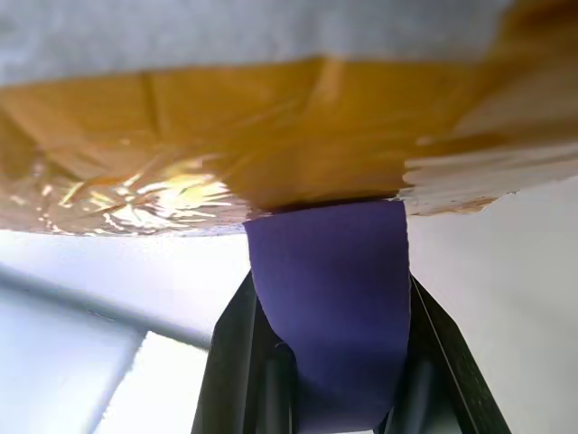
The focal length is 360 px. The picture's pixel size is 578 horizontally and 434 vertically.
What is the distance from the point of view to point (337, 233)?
61 mm

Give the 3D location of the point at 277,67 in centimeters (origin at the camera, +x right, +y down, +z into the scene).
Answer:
(-0.1, -1.5, 3.6)

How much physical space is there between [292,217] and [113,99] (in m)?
0.033

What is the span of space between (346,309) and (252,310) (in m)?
0.018

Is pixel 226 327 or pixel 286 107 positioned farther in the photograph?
pixel 226 327

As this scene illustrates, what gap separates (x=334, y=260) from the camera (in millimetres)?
61

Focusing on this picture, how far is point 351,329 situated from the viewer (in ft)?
0.206

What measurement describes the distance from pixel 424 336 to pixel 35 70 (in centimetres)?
6.9

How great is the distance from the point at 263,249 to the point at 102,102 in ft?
0.114

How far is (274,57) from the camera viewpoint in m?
0.036

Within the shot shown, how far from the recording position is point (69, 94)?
0.126ft

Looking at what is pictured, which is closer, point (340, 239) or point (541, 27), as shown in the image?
point (541, 27)

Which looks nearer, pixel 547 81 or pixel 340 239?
pixel 547 81

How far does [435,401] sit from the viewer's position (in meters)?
0.060

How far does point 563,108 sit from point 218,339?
0.206 ft

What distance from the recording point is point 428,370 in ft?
0.203

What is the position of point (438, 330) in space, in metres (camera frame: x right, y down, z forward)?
(0.027, 0.020, 0.065)

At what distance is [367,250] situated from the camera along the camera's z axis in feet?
0.202

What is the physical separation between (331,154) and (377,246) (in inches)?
0.77

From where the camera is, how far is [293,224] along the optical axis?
0.062m

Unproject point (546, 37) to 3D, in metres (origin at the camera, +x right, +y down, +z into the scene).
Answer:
(0.026, -0.018, 0.035)
